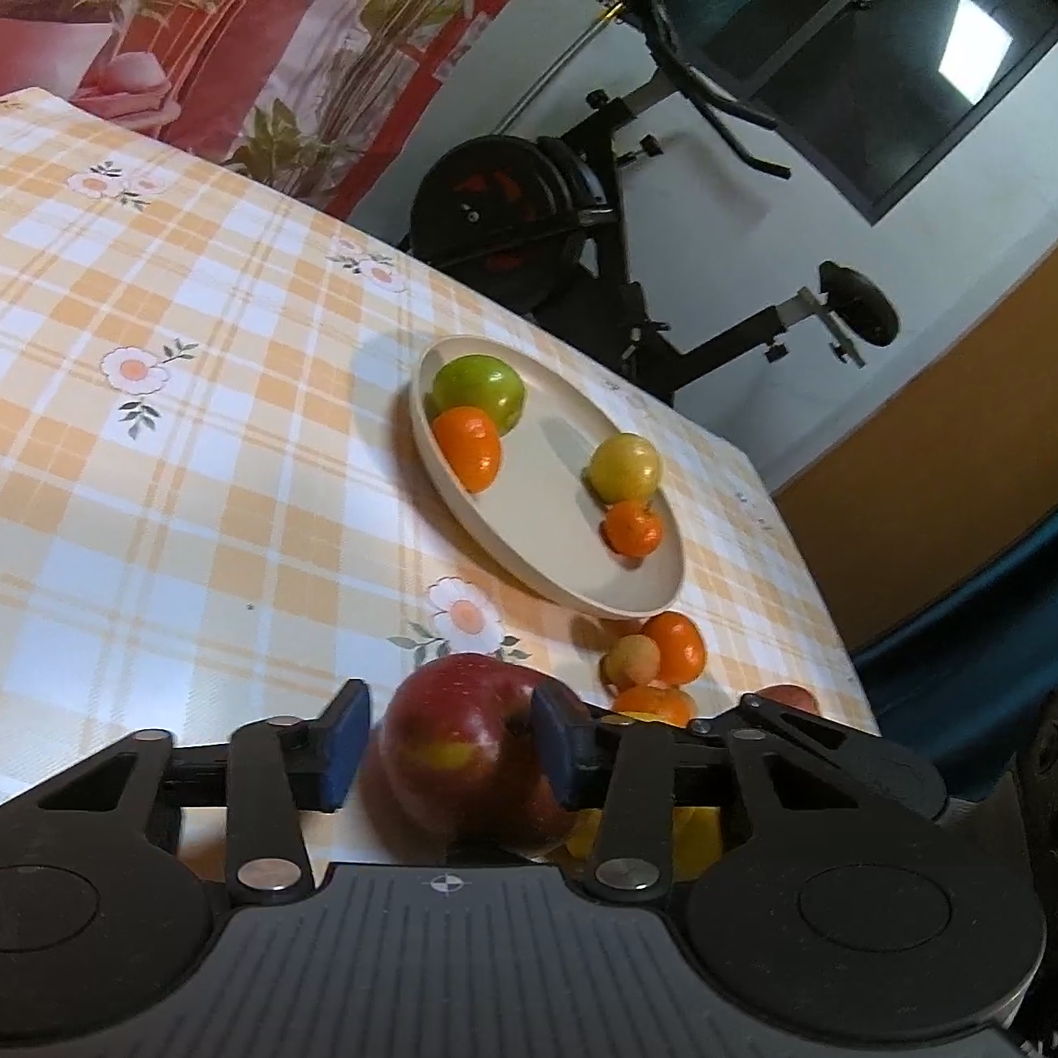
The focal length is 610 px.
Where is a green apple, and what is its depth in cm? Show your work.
Position in the image: (476, 380)
Edges: (436, 375), (523, 403)
Span in the image = sqrt((523 - 436)^2 + (403 - 375)^2) = 91 px
True span: about 4.8 cm
Distance from the camera = focal length * true span / span in the image = 610 * 4.8 / 91 = 32.2 cm
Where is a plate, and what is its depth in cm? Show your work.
Position in the image: (535, 519)
Edges: (422, 359), (670, 607)
Span in the image = sqrt((670 - 422)^2 + (607 - 359)^2) = 351 px
True span: about 18.7 cm
Distance from the camera = focal length * true span / span in the image = 610 * 18.7 / 351 = 32.5 cm
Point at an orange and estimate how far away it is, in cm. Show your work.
Position in the image: (467, 435)
Edges: (453, 407), (491, 483)
Span in the image = sqrt((491 - 453)^2 + (483 - 407)^2) = 85 px
True span: about 4.0 cm
Distance from the camera = focal length * true span / span in the image = 610 * 4.0 / 85 = 28.7 cm
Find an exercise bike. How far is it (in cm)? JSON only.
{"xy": [508, 215], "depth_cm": 125.6}
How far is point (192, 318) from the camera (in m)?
0.262
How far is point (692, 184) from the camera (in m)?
1.248
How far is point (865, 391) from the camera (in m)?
1.191
